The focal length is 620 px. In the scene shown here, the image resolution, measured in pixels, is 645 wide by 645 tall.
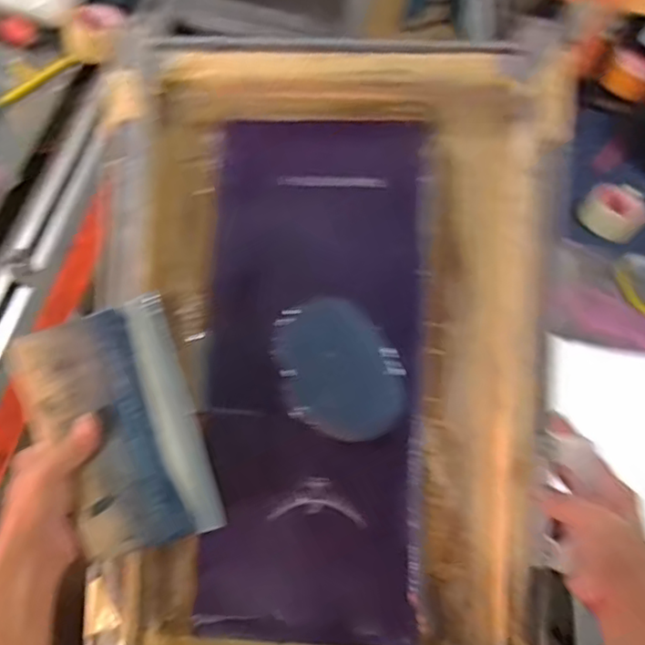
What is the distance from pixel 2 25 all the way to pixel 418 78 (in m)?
0.892

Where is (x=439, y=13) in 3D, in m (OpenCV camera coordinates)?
(0.380, -1.042, 2.523)

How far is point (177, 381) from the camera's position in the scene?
49.8 cm

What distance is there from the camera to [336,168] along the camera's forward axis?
0.674 metres

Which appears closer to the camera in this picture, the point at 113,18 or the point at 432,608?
the point at 432,608

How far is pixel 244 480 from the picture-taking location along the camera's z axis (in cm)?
58.0

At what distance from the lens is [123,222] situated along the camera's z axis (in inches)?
23.64

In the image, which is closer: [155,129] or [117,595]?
[117,595]

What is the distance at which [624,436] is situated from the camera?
955 mm

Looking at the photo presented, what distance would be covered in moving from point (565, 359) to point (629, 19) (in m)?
0.742

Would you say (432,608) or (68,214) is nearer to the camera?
(432,608)

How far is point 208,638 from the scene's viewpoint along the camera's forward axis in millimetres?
538

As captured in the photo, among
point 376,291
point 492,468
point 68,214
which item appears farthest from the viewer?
point 68,214

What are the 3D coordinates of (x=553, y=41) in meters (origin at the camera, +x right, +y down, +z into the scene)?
(0.203, -0.245, 0.666)

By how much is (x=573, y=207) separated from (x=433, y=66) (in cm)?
71.6

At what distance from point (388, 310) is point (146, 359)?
26.3cm

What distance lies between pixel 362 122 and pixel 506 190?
15.4 cm

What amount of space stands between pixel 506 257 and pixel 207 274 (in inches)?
11.07

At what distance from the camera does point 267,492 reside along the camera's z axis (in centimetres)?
58.1

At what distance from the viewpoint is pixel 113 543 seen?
0.474 m

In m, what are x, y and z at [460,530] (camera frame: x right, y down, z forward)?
(0.131, 0.203, 0.591)

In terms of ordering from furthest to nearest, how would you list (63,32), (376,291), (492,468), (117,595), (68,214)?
(63,32) > (68,214) > (376,291) > (492,468) > (117,595)

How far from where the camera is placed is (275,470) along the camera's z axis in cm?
58.6
